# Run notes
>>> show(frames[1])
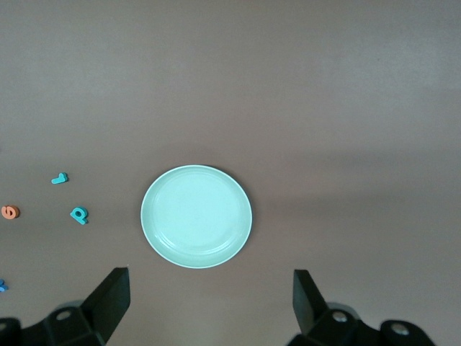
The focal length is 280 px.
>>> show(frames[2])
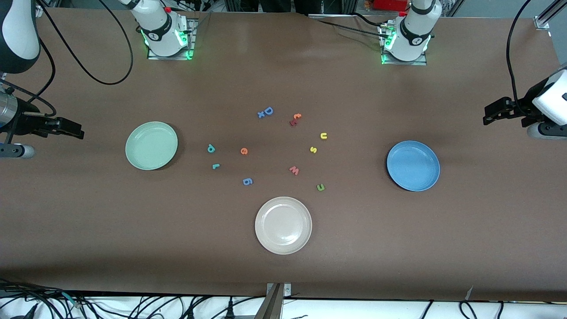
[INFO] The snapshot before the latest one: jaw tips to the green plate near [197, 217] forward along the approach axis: 35.1 cm
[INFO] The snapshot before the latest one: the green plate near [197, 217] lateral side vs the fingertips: left
